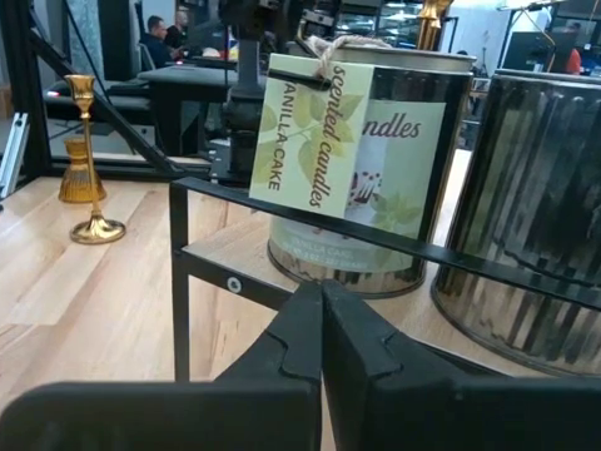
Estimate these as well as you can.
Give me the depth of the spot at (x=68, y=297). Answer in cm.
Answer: 38.4
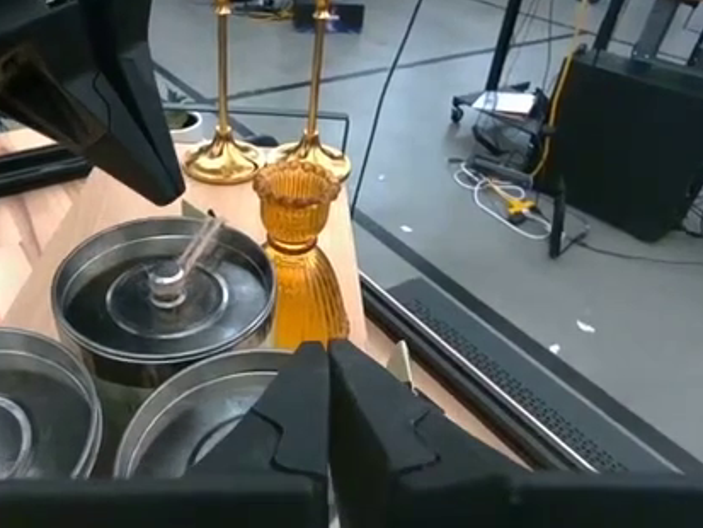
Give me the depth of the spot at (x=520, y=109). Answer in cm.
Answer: 264.5
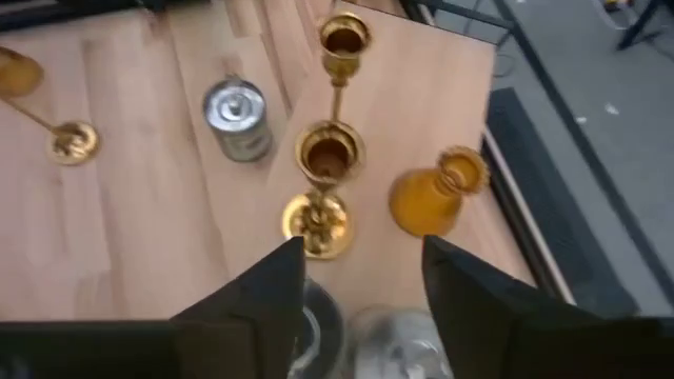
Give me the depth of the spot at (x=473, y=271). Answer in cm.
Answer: 7.9
